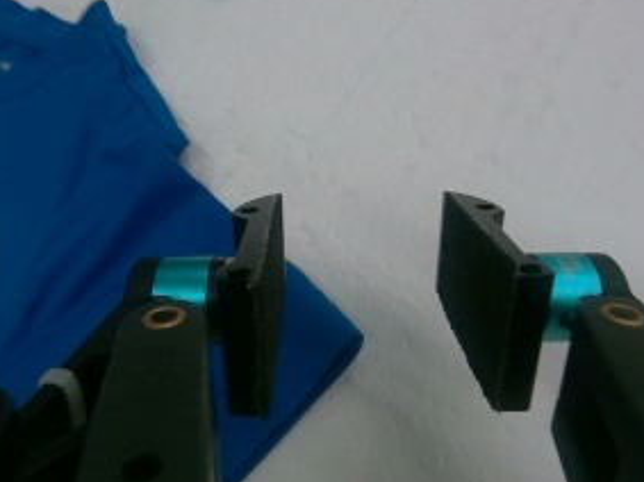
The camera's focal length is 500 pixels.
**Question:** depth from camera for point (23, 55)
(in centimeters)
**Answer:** roughly 23 cm

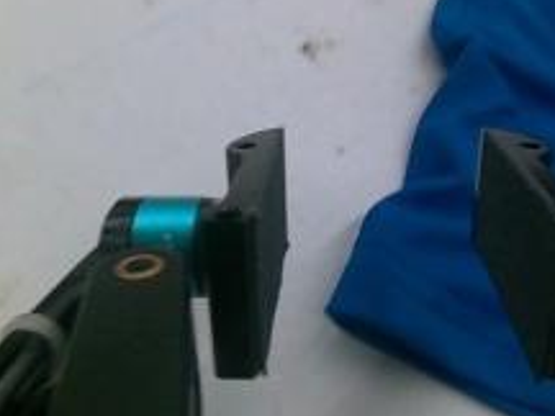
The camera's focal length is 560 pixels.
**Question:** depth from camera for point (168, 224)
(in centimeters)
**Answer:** roughly 8 cm

